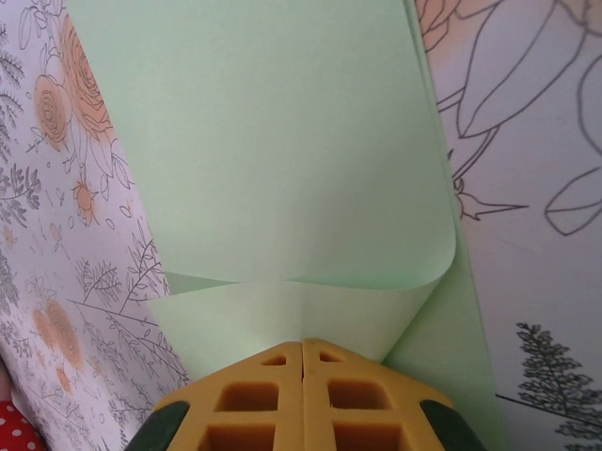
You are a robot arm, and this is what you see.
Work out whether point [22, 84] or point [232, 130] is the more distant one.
Point [22, 84] is further away.
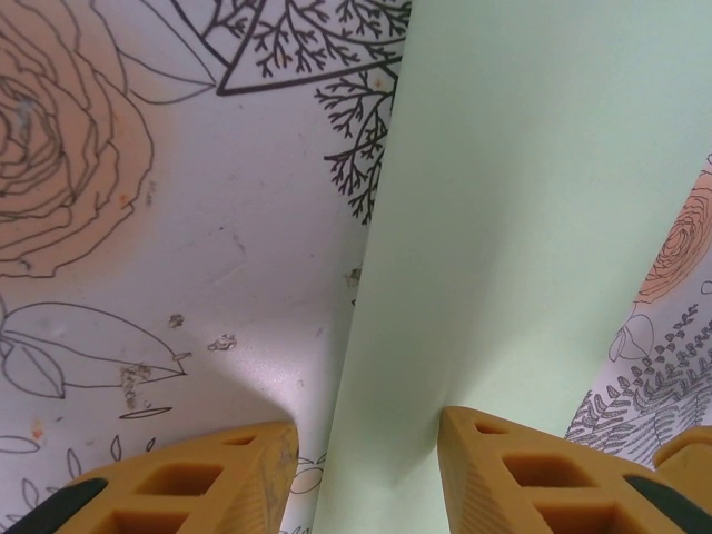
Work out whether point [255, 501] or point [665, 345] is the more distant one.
Point [665, 345] is further away.
